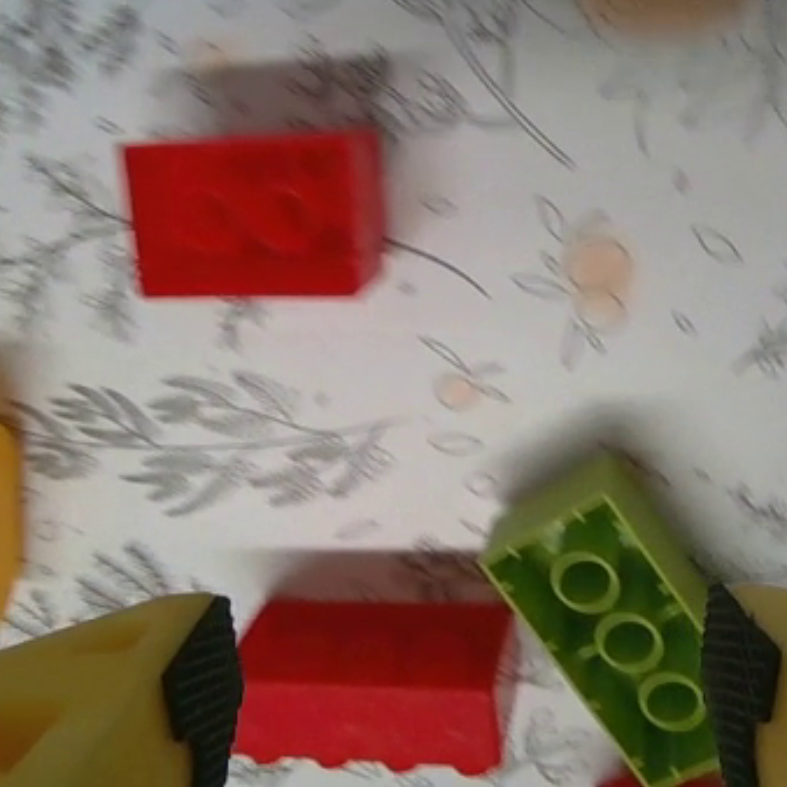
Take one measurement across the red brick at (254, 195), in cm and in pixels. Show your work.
Physical span ≈ 3.2 cm
Edges: (250, 137), (262, 297)
Span in the image = √((262 − 250)² + (297 − 137)²) = 160 px
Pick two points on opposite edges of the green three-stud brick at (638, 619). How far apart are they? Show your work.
Physical span ≈ 3.6 cm
Edges: (565, 674), (701, 573)
Span in the image = √((701 − 565)² + (674 − 573)²) = 169 px
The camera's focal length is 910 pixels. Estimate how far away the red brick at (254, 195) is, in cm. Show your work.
Depth = focal length × physical span / span in the image = 910 × 3.2 / 160 = 18.2 cm
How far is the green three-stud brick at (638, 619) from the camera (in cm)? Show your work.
Depth = focal length × physical span / span in the image = 910 × 3.6 / 169 = 19.4 cm
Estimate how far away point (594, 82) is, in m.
0.181
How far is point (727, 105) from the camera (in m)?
0.177
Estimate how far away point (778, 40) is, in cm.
17.2
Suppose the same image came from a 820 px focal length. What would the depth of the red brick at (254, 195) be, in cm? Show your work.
Depth = focal length × physical span / span in the image = 820 × 3.2 / 160 = 16.4 cm
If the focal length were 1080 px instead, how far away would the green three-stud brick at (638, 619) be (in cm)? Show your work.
Depth = focal length × physical span / span in the image = 1080 × 3.6 / 169 = 23.0 cm
